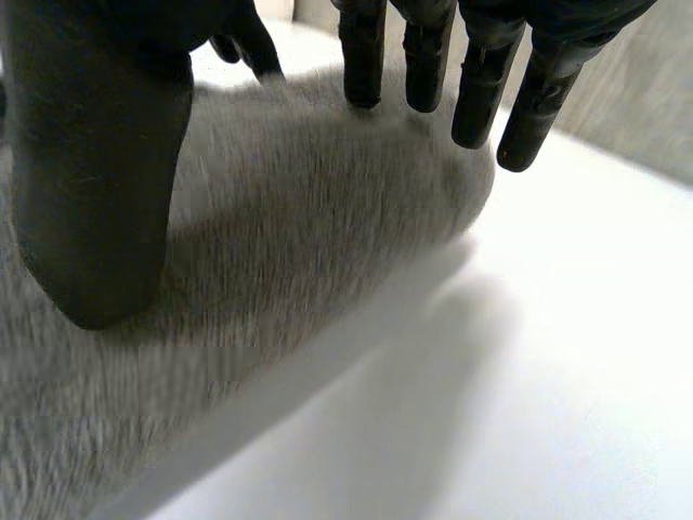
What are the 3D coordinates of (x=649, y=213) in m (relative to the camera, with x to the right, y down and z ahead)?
(0.289, -0.040, 0.399)

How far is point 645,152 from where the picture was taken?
51.2 cm

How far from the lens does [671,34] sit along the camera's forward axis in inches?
18.37

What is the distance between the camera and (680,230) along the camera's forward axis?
382mm

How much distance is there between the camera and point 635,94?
0.503 metres

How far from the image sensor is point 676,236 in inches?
14.61

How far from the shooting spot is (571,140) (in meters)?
0.543

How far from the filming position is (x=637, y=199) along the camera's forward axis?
42.3cm

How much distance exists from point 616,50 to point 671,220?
0.780 feet

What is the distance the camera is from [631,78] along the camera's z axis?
0.501 meters

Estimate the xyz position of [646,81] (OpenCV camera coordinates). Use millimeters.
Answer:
(355, -204, 493)

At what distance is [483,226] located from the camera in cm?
34.5

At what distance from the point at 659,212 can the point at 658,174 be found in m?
0.137

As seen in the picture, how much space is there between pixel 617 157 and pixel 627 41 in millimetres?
133

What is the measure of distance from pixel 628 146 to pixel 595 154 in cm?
4.7

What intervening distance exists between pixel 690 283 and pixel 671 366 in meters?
0.098

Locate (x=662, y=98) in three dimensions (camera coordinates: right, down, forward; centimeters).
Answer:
(36.9, -18.3, 48.7)

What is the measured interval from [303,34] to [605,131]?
50.7 centimetres
